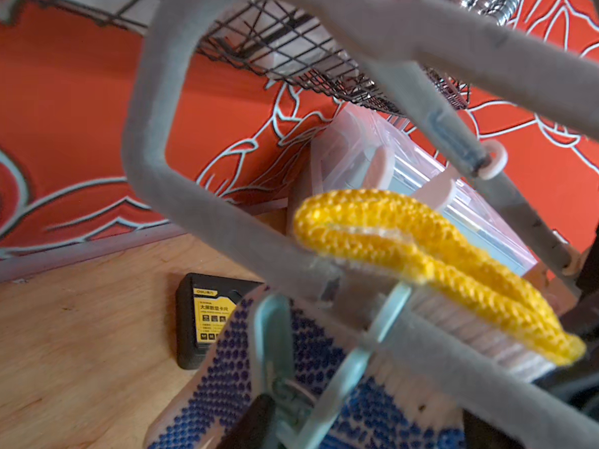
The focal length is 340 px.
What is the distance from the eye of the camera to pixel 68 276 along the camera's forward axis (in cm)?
34.8

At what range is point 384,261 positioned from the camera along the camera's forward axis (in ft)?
0.236

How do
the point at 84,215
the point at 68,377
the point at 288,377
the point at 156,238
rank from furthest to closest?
the point at 156,238
the point at 84,215
the point at 68,377
the point at 288,377

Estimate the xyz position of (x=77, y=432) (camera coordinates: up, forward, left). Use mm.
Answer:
(-134, 275, 147)

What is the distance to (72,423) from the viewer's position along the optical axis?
27.7 centimetres

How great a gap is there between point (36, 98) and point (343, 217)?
0.925 ft

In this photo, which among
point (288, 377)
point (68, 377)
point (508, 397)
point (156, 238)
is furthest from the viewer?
point (156, 238)

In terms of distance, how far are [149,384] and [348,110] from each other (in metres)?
0.407

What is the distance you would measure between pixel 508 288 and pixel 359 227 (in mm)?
35

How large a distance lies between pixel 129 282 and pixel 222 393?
0.280 meters

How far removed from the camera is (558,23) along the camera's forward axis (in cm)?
57.3

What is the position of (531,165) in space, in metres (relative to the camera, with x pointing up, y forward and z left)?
(0.119, 0.643, -0.498)

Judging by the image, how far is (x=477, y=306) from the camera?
65mm

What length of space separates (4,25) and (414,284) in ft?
0.912

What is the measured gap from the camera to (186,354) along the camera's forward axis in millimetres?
334

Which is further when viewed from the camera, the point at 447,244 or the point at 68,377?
the point at 68,377

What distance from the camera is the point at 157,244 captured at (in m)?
0.421

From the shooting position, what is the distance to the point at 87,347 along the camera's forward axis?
31.6cm

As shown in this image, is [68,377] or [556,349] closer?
[556,349]

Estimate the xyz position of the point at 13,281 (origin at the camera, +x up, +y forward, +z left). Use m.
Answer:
(-0.042, 0.325, 0.220)

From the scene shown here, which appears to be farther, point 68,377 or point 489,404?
point 68,377

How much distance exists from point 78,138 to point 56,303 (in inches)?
5.04

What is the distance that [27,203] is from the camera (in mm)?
326
